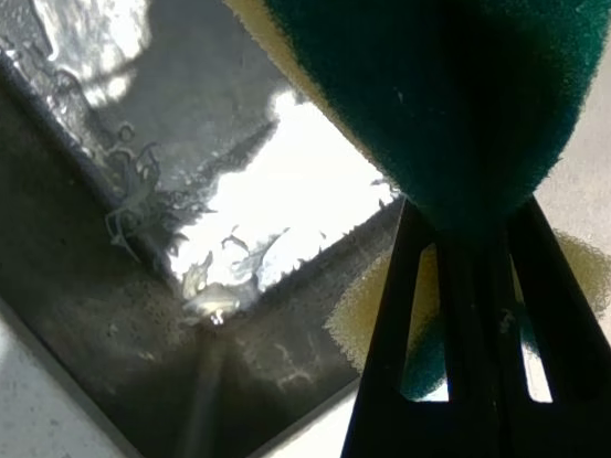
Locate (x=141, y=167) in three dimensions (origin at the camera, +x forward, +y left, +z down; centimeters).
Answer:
(53.5, 11.5, -4.5)

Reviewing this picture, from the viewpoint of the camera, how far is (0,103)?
497 millimetres

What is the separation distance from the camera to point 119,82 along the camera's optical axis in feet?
1.709

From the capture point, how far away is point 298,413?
15.35 inches

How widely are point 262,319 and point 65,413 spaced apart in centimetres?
20.2

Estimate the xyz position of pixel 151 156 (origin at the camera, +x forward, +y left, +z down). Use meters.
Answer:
(0.533, 0.108, -0.053)

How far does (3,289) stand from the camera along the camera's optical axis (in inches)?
14.47

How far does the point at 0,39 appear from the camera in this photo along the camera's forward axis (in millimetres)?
516

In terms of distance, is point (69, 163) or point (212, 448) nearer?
point (212, 448)

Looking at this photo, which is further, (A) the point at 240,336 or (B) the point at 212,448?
(A) the point at 240,336

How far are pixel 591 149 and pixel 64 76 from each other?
1.173 ft

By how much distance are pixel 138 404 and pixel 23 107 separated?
236 mm

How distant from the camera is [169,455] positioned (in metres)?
0.395

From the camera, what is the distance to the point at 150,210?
0.541 m

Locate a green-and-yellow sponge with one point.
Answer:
(442, 12)

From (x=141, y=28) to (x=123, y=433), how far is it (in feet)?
0.921

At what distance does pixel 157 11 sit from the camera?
0.517 meters
